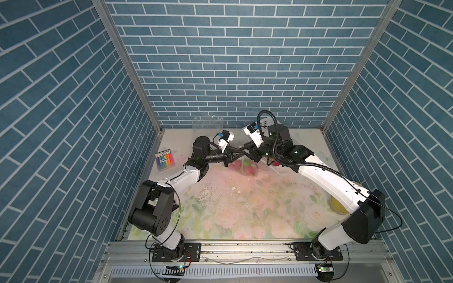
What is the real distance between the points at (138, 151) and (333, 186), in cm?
98.9
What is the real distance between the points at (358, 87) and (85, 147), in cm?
130.4
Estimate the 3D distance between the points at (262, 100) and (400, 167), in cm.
72.9
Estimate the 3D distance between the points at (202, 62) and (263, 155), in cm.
60.1
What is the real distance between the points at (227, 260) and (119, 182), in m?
0.62
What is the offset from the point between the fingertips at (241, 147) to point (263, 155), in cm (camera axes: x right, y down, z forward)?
8.1, 2.6, -9.3
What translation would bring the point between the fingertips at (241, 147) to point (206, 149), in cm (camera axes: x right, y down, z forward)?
-14.4, 0.3, -7.0
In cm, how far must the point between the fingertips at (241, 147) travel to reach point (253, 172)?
19.4
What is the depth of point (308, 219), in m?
0.85
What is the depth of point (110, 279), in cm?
70.1
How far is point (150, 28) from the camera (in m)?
0.79
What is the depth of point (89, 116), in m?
0.66
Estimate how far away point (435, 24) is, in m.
0.58
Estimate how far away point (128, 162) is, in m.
0.92
